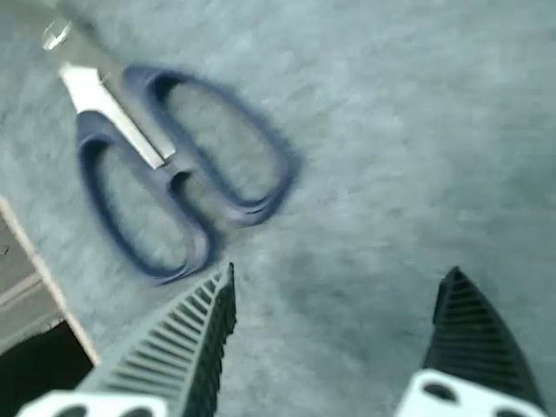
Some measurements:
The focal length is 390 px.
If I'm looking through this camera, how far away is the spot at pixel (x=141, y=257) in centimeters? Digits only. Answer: 15.7
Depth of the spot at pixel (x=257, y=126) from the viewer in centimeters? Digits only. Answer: 14.4
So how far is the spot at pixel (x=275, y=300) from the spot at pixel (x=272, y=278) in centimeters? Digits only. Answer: 0.9
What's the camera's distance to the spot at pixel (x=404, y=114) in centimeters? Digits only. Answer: 14.5
